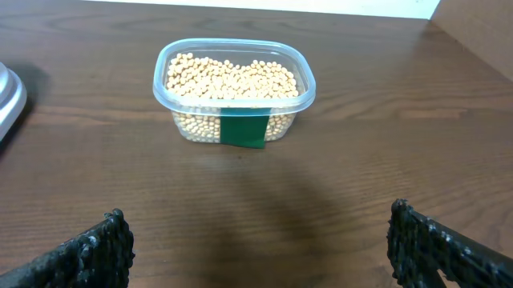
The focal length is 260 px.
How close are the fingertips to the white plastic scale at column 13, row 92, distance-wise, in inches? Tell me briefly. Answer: Close to 13 inches.
